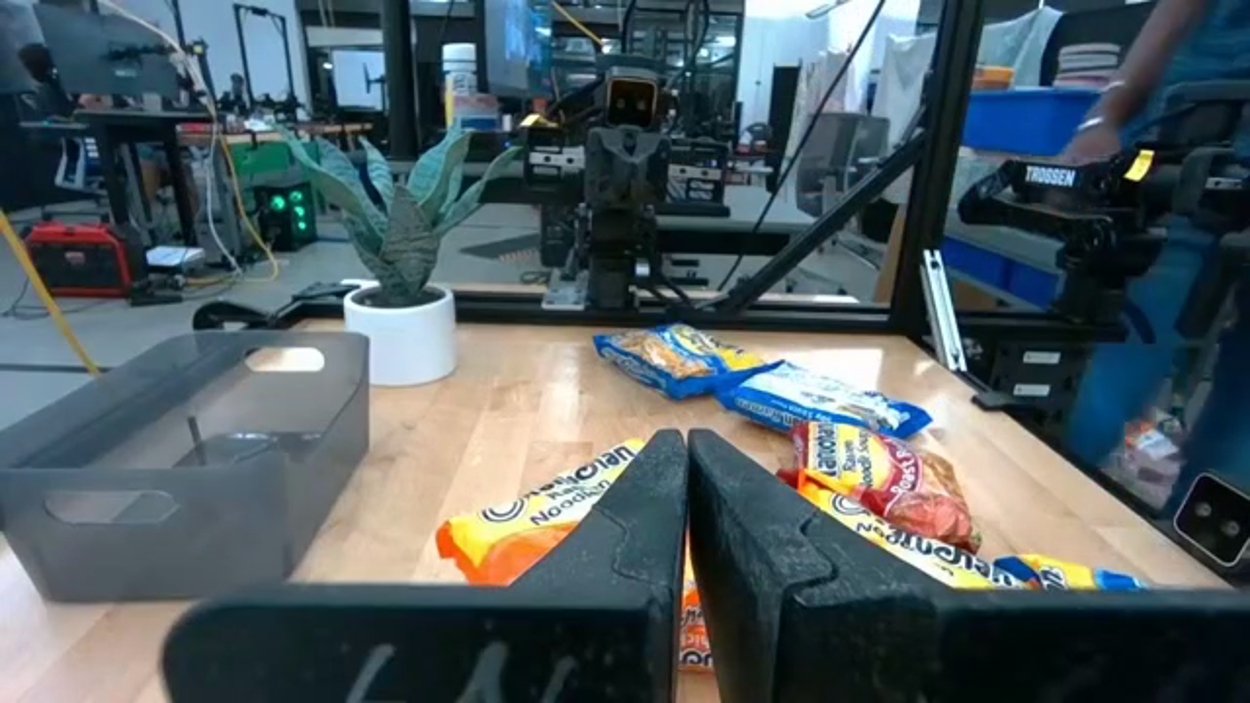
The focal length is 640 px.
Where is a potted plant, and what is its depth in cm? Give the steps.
Location: (401, 217)
Endpoints: (403, 181), (407, 382)
Size in pixels = √((407 − 403)² + (382 − 181)²) = 201 px
True size ≈ 17.7 cm
Distance from the camera = focal length × true size ÷ size in pixels = 640 × 17.7 ÷ 201 = 56.4 cm
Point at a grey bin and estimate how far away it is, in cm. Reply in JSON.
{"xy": [176, 471], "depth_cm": 28.4}
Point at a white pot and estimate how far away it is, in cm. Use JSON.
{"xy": [411, 332], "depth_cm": 56.6}
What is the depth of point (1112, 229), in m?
0.721
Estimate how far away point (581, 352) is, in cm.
66.9
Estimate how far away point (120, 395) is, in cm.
38.4
